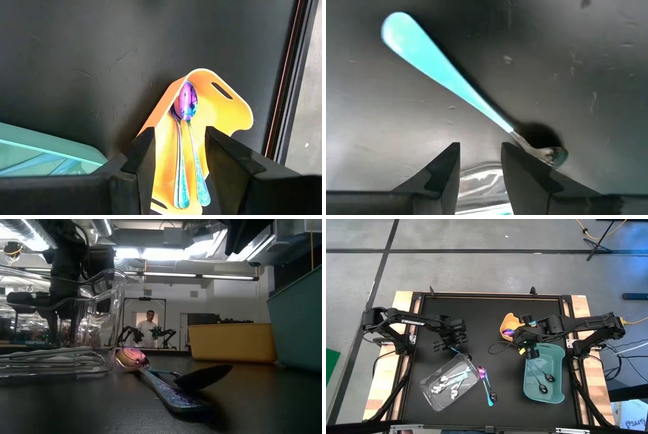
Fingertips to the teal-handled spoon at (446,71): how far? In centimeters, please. 4.7 centimeters
